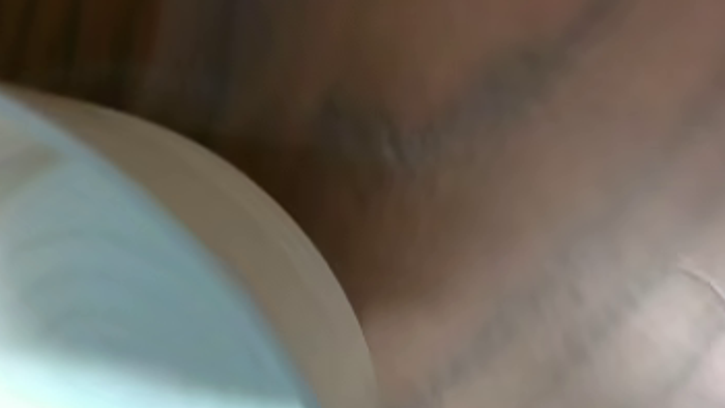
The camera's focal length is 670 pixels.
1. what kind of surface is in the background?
brown, looks like wood
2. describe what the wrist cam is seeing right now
A pale, round-rimmed object, probably a bowl or similar dish, is partly in frame with a light blue interior. The rest of the view is a blurry brown surface with darker streaks, and there's a bright glare patch toward the lower right.
3. For this image, determine the depth of the white bowl located at column 27, row 353. [inches] Tell me briefly.
Depth: 4.8 inches.
4. distance from camera to point column 516, row 193? [inches] Answer in a sentence.
It's about 4.6 inches away.
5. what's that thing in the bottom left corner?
It's part of a round, bowl-like object with an off-white rim and a pale blue inside.
6. How far is point column 425, row 396 from the white bowl located at column 27, row 353? [inches] Tell me briefly.
Close to 2.9 inches.
